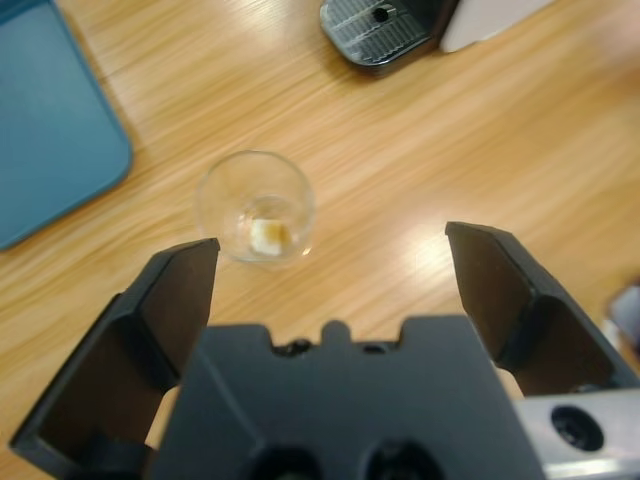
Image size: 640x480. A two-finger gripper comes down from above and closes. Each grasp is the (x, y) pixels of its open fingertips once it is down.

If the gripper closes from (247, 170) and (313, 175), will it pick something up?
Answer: No

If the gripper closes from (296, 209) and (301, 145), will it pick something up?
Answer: Yes

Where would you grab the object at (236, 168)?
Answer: [[233, 135], [266, 206]]

